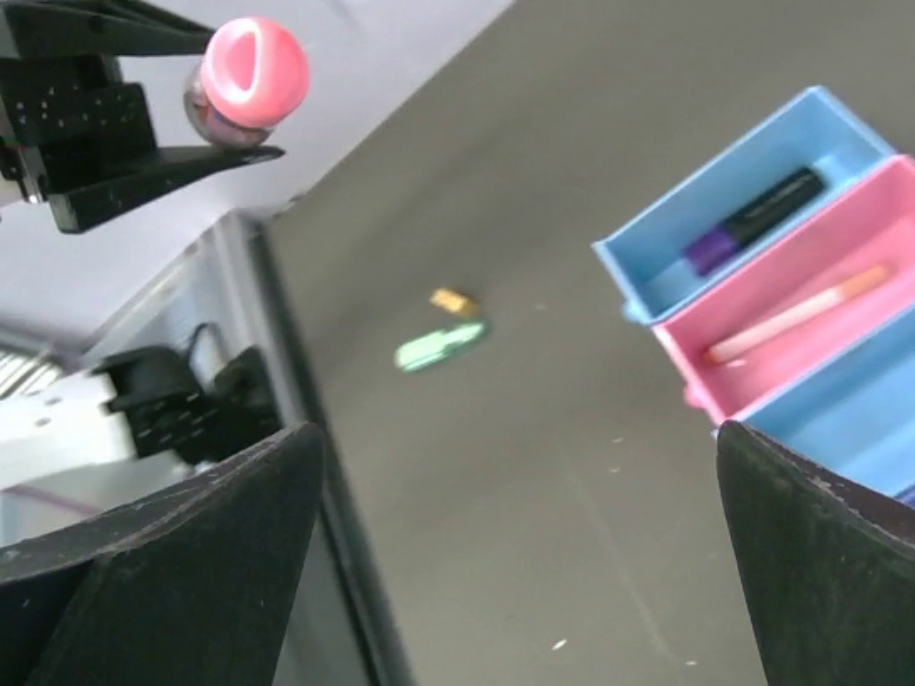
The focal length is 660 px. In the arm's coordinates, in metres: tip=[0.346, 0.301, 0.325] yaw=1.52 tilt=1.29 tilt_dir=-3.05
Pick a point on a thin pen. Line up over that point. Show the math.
Thin pen: pixel (796, 312)
Spot straight below the gripper: (742, 549)
Offset right in the picture ≈ 0.053 m
Offset up in the picture ≈ 0.144 m
Picture right, in the arm's axes = (cos(yaw), sin(yaw)) = (cos(1.52), sin(1.52)) = (0.051, 0.999)
Picture up, in the arm's axes = (-sin(yaw), cos(yaw)) = (-0.999, 0.051)
Move = offset right · picture right + offset up · picture up = 0.053 · (0.051, 0.999) + 0.144 · (-0.999, 0.051) = (-0.141, 0.060) m
Target = tip + move = (0.346, 0.301) + (-0.141, 0.060) = (0.205, 0.361) m
Length of the move = √((-0.141)² + 0.060²) = 0.153 m
Lined up already (within 0.02 m)? 0.153 ≥ 0.02, so no
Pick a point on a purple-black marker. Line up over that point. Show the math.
Purple-black marker: pixel (754, 217)
Spot straight below the gripper: (742, 549)
Offset right in the picture ≈ 0.036 m
Offset up in the picture ≈ 0.217 m
Picture right, in the arm's axes = (cos(yaw), sin(yaw)) = (cos(1.52), sin(1.52)) = (0.051, 0.999)
Picture up, in the arm's axes = (-sin(yaw), cos(yaw)) = (-0.999, 0.051)
Move = offset right · picture right + offset up · picture up = 0.036 · (0.051, 0.999) + 0.217 · (-0.999, 0.051) = (-0.215, 0.047) m
Target = tip + move = (0.346, 0.301) + (-0.215, 0.047) = (0.131, 0.348) m
Length of the move = √((-0.215)² + 0.047²) = 0.220 m
Lined up already (within 0.02 m)? 0.220 ≥ 0.02, so no
